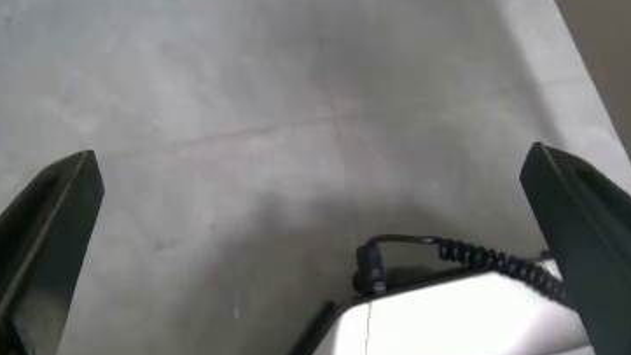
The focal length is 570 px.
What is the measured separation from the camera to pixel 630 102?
2.359 feet

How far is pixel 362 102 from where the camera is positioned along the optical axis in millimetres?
809

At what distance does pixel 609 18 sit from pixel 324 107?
0.360 meters

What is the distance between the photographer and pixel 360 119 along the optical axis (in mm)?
805

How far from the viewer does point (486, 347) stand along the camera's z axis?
1.764 feet

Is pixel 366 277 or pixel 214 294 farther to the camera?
pixel 214 294

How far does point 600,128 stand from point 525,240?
0.207 m

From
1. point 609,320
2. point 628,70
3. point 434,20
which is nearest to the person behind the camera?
point 609,320

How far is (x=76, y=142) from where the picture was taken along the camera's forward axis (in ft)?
2.374

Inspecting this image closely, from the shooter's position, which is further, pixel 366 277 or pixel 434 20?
pixel 434 20

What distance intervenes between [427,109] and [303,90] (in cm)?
17.8

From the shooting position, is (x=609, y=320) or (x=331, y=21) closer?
(x=609, y=320)

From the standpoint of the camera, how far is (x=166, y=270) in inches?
28.69

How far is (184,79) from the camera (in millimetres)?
767

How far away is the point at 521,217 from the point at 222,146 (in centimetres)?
42.8

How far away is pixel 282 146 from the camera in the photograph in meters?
0.780

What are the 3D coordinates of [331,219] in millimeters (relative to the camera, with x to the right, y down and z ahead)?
(18, 57, 776)

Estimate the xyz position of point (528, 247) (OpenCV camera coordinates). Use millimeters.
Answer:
(293, 98, 815)

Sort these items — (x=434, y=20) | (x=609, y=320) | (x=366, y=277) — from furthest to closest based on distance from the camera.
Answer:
(x=434, y=20), (x=366, y=277), (x=609, y=320)

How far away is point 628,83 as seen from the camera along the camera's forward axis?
28.09 inches

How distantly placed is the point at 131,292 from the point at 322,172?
0.298m

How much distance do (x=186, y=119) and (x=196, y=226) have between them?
0.144m

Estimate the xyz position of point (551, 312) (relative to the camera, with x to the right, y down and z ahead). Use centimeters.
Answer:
(21.9, 12.6, 54.9)
